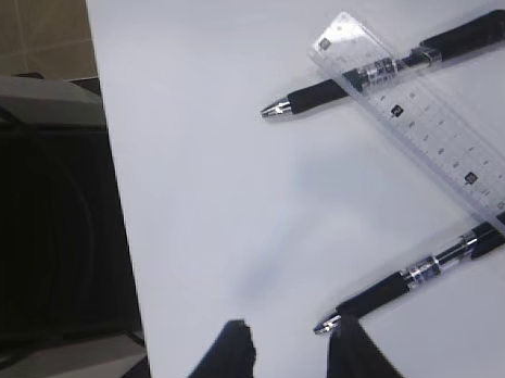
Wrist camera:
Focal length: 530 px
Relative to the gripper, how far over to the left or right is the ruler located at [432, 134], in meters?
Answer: Looks like 0.078 meters to the right.
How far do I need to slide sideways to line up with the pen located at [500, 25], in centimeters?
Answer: Maybe 11.3 centimeters to the right.
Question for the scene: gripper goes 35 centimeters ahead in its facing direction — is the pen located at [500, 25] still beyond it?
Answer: Nope.
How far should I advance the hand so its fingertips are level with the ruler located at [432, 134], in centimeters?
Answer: 16.6 centimeters in the pointing direction.
